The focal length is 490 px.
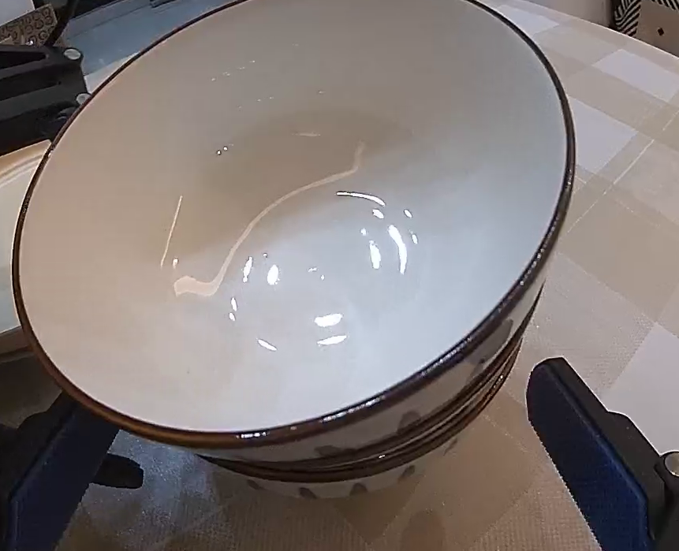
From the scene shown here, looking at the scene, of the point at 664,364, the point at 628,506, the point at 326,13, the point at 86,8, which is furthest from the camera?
the point at 86,8

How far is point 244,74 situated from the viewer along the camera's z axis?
0.394ft

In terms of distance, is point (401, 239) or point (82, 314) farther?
point (401, 239)

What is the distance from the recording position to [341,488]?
10.0 centimetres

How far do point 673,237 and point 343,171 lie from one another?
197mm

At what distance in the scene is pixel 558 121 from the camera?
0.071 meters

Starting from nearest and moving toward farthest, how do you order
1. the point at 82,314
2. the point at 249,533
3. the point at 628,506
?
the point at 628,506 < the point at 82,314 < the point at 249,533

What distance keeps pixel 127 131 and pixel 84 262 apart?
0.122 ft

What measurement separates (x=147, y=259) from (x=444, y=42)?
0.285 ft

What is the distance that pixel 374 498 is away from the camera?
0.487 ft

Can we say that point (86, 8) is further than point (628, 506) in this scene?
Yes

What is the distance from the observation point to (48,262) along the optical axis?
0.087 m

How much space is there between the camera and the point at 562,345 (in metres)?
0.181

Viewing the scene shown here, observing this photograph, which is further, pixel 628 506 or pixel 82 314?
pixel 82 314

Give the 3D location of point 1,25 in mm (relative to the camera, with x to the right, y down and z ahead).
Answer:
(-1136, -807, 1165)

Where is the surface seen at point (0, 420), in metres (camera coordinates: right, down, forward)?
(-0.145, 0.067, 0.166)

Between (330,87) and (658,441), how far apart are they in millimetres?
170

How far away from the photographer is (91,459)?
87mm

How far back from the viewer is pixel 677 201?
230 mm

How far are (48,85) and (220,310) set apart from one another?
11.6cm

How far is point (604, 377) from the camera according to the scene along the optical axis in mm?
169

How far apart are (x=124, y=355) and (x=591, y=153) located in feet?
0.917

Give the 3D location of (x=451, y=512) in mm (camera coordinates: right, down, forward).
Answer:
(37, 79, 143)
